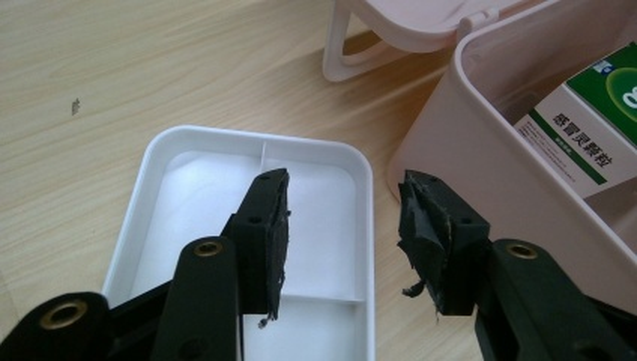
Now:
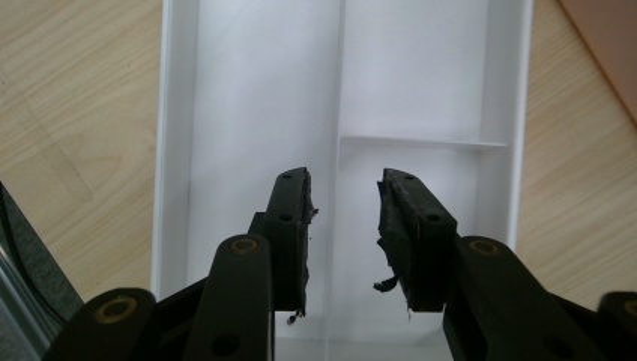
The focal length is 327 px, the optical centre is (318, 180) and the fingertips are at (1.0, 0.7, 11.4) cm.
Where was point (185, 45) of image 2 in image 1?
[142, 220]
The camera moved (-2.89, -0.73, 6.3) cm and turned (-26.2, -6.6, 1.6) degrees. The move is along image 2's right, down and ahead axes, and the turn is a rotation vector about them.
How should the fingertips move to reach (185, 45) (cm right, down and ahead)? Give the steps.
Same point in image 1: (142, 220)
Lens distortion: small
Corrected for the turn = (142, 220) rotated by (26.2, 6.6, -1.6) degrees = (181, 72)
Disparity in y = 72 - 45 = 27 px
Pixels from centre = 72 - 180 = -108 px
Depth = (focal length * move down - pixels from centre * move ahead) / disparity = (327 * (-0.73) - (-108) * 6.3) / 27 = (-238.71 - (-680.4)) / 27 = 441.69 / 27 = 16.4 cm
Right of the camera = (x - centre x) * depth / focal length = (185 - 318) * 16.4 / 327 = -6.7 cm
Down from the camera = (y - centre y) * depth / focal length = (45 - 180) * 16.4 / 327 = -6.8 cm
Offset = (right, down, depth) - fingertips = (-6.7, -6.8, 16.4) - (1.0, 0.7, 11.4) = (-7.7, -7.5, 5.0) cm
Between the fingers? no
